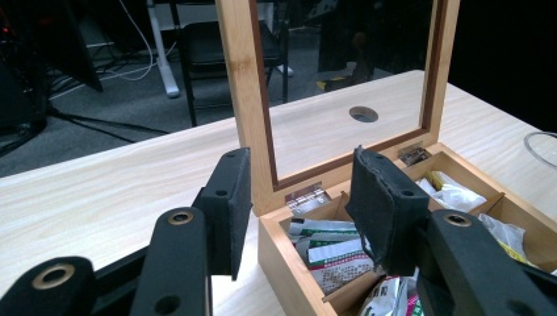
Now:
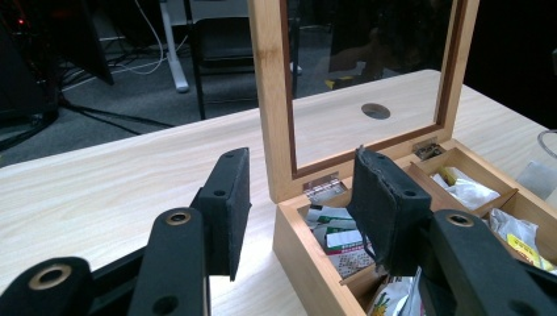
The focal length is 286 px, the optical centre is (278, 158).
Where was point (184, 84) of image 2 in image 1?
[175, 90]
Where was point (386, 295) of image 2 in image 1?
[372, 310]
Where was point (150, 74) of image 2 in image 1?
[140, 79]
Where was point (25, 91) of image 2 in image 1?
[11, 100]
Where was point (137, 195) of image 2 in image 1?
[118, 209]
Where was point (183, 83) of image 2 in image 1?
[173, 88]
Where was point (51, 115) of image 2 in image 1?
[39, 124]
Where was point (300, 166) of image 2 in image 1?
[281, 177]
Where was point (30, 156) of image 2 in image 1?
[18, 166]
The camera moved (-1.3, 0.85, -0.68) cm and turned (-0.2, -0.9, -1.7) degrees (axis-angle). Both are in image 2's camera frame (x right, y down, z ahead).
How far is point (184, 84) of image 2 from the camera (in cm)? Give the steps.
In image 1: (175, 90)
Lens distortion: small
With the camera's turn undone = (175, 90) rotated by (0.2, 0.9, 1.7) degrees = (182, 86)
Parallax in x = 182 − 184 = -2 px, too small to triangulate
Depth by eye ≈ 165.7 cm
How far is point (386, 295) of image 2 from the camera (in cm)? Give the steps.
In image 1: (372, 310)
Lens distortion: small
With the camera's turn undone = (372, 310) rotated by (0.2, 0.9, 1.7) degrees = (372, 312)
Parallax in y = 312 − 295 = 17 px
Pixels from centre = 312 − 158 = 154 px
Depth = (focal length × move down − pixels from centre × move ahead) ÷ parallax = (286 × 0.85 − 154 × (-0.68)) ÷ 17 = (243.1 − (-104.72)) ÷ 17 = 347.82 ÷ 17 = 20.5 cm
